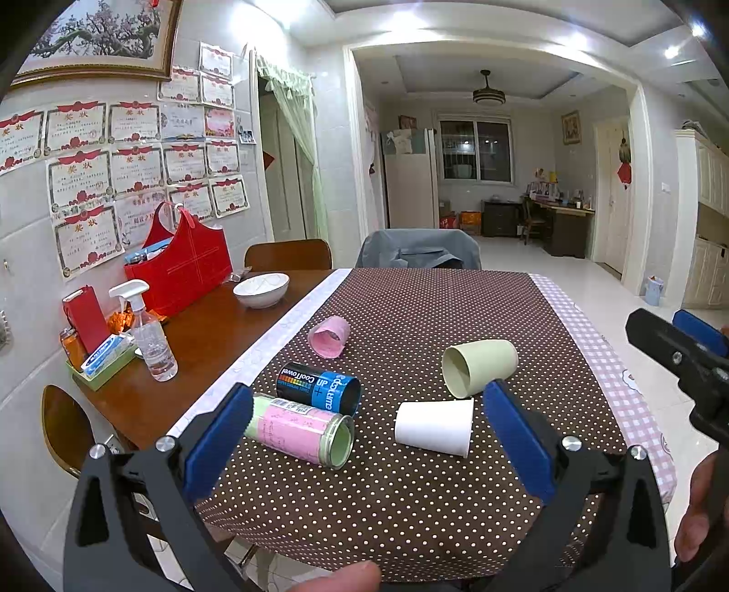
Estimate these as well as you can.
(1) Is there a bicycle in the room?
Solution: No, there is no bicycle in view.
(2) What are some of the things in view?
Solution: Table, cups, spray bottle, bowl, chairs, certificates
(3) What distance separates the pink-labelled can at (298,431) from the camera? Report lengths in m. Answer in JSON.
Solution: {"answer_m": 0.277}
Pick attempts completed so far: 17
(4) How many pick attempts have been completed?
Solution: 17 pick attempts have been completed so far.
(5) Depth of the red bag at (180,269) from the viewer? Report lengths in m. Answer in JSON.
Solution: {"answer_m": 0.768}
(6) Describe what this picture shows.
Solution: A gripper reaches over a polka-dot tablecloth with several cylindrical containers lying on their sides, in a bright home with papers covering one wall.
